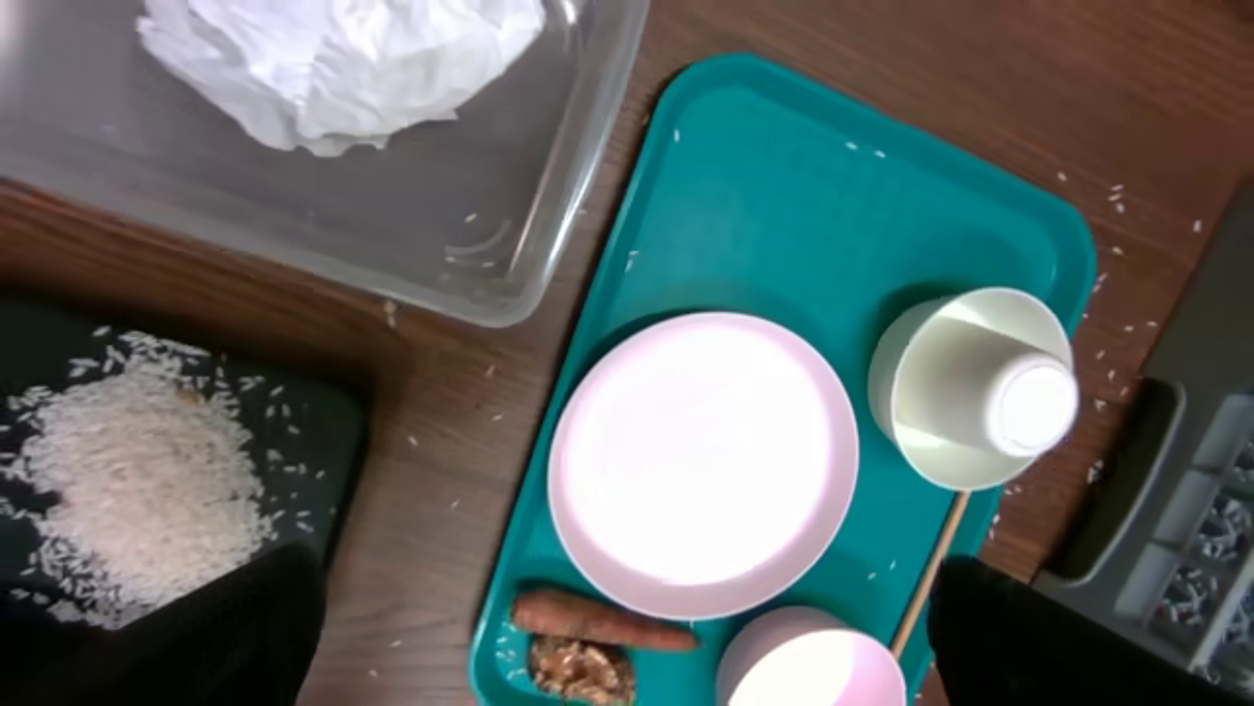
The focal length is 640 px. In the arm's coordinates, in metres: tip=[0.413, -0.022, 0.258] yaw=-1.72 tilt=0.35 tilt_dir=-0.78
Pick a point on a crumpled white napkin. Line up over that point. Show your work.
Crumpled white napkin: at (345, 57)
Where the gripper would land: (524, 331)
Error right in the image ≈ -0.077 m
Error up in the image ≈ 0.128 m
Image right, in the arm's axes = (cos(yaw), sin(yaw)) = (cos(-1.72), sin(-1.72)) = (-0.149, -0.989)
Image up, in the arm's axes = (-sin(yaw), cos(yaw)) = (0.989, -0.149)
Move = error right × image right + error up × image up = -0.077 × (-0.149, -0.989) + 0.128 × (0.989, -0.149) = (0.138, 0.057) m
New position = tip + move = (0.413, -0.022) + (0.138, 0.057) = (0.551, 0.035) m
Distance to move = √(0.138² + 0.057²) = 0.149 m
Lined up already (within 0.02 m)? 0.149 ≥ 0.02, so no
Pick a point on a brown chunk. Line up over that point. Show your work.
Brown chunk: at (578, 673)
Where the gripper would land: (524, 331)
Error right in the image ≈ 0.027 m
Error up in the image ≈ -0.203 m
Image right, in the arm's axes = (cos(yaw), sin(yaw)) = (cos(-1.72), sin(-1.72)) = (-0.149, -0.989)
Image up, in the arm's axes = (-sin(yaw), cos(yaw)) = (0.989, -0.149)
Move = error right × image right + error up × image up = 0.027 × (-0.149, -0.989) + (-0.203) × (0.989, -0.149) = (-0.205, 0.004) m
New position = tip + move = (0.413, -0.022) + (-0.205, 0.004) = (0.208, -0.018) m
Distance to move = √((-0.205)² + 0.004²) = 0.205 m
Lined up already (within 0.02 m)? 0.205 ≥ 0.02, so no
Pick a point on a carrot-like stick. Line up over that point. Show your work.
Carrot-like stick: at (610, 628)
Where the gripper would land: (524, 331)
Error right in the image ≈ 0.045 m
Error up in the image ≈ -0.173 m
Image right, in the arm's axes = (cos(yaw), sin(yaw)) = (cos(-1.72), sin(-1.72)) = (-0.149, -0.989)
Image up, in the arm's axes = (-sin(yaw), cos(yaw)) = (0.989, -0.149)
Move = error right × image right + error up × image up = 0.045 × (-0.149, -0.989) + (-0.173) × (0.989, -0.149) = (-0.178, -0.019) m
New position = tip + move = (0.413, -0.022) + (-0.178, -0.019) = (0.235, -0.041) m
Distance to move = √((-0.178)² + (-0.019)²) = 0.179 m
Lined up already (within 0.02 m)? 0.179 ≥ 0.02, so no
